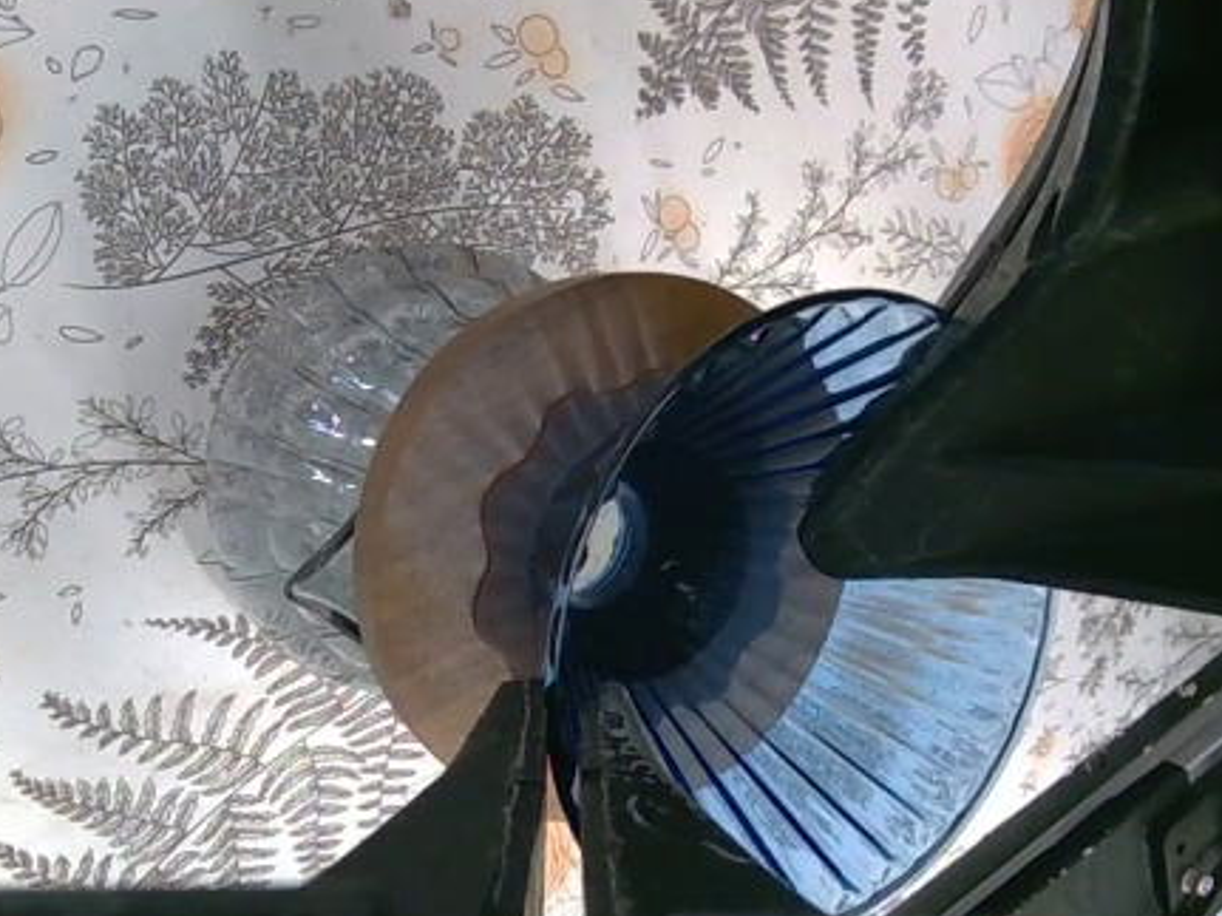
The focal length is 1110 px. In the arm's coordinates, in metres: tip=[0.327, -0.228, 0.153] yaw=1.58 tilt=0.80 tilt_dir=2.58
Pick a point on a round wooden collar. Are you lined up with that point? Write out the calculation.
Round wooden collar: pixel (435, 480)
Where the gripper would land if lowered straight down: (451, 635)
Error right in the picture ~ -0.002 m
Error up in the picture ~ 0.025 m
Picture right, in the arm's axes = (cos(yaw), sin(yaw)) = (cos(1.58), sin(1.58)) = (-0.009, 1.000)
Picture up, in the arm's axes = (-sin(yaw), cos(yaw)) = (-1.000, -0.009)
Move = error right * picture right + error up * picture up = -0.002 * (-0.009, 1.000) + 0.025 * (-1.000, -0.009) = (-0.025, -0.002) m
Goal = tip + move = (0.327, -0.228) + (-0.025, -0.002) = (0.302, -0.230) m
Length of the move = sqrt((-0.025)**2 + (-0.002)**2) = 0.025 m
Lined up (within 0.02 m)? 0.025 >= 0.02, so no
